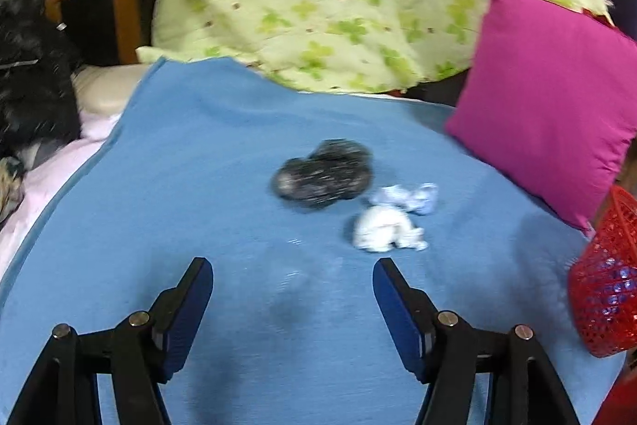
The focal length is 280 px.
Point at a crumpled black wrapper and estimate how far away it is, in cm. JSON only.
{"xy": [324, 175], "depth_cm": 32.0}
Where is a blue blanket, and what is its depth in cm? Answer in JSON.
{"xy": [199, 196], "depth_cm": 35.7}
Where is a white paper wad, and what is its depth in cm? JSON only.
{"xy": [386, 229], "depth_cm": 26.7}
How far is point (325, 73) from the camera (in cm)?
77.6
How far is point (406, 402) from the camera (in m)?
0.165
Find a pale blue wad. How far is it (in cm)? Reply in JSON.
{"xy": [407, 198], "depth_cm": 31.0}
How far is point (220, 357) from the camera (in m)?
0.201
